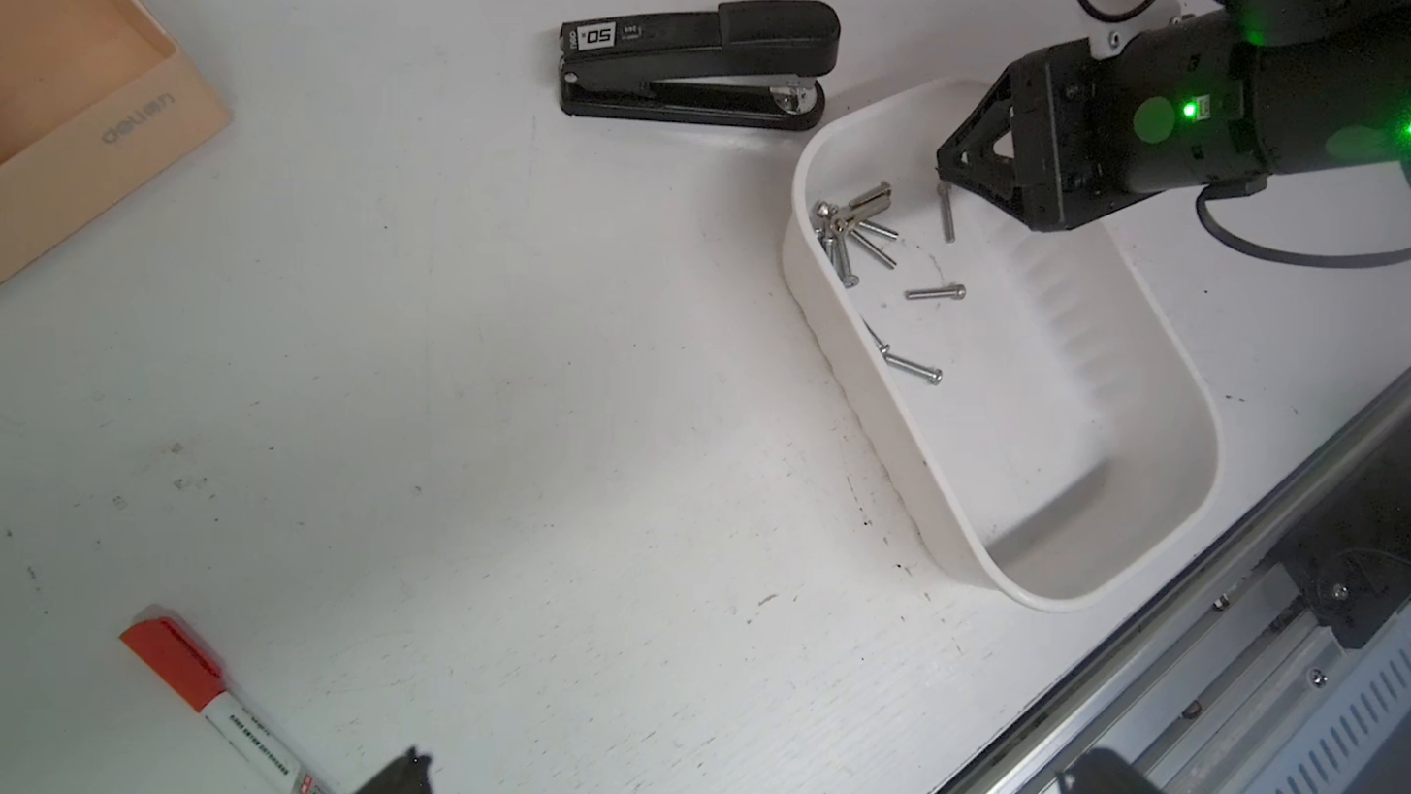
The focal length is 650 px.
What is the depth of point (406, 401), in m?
0.308
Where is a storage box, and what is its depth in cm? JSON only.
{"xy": [23, 95], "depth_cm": 29.3}
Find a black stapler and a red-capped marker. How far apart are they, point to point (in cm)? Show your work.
Black stapler: at (727, 67), depth: about 35.1 cm
Red-capped marker: at (159, 642), depth: about 26.0 cm
Gap in the image plane: about 34.3 cm
Depth gap = 35.1 - 26.0 = 9.1 cm
Distance = sqrt(gap in the image plane^2 + depth gap^2) = sqrt(34.3^2 + 9.1^2) = 35.5 cm
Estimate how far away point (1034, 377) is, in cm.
38.9
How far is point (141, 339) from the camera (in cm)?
28.9
